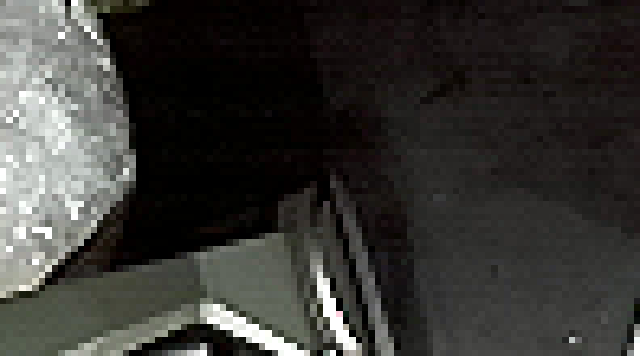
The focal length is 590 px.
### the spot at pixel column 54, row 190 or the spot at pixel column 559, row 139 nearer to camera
the spot at pixel column 54, row 190

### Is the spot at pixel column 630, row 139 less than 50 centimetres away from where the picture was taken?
yes

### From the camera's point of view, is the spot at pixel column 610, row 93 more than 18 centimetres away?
yes

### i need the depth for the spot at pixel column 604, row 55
approx. 38.9 centimetres

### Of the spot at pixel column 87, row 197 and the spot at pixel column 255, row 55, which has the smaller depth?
the spot at pixel column 87, row 197

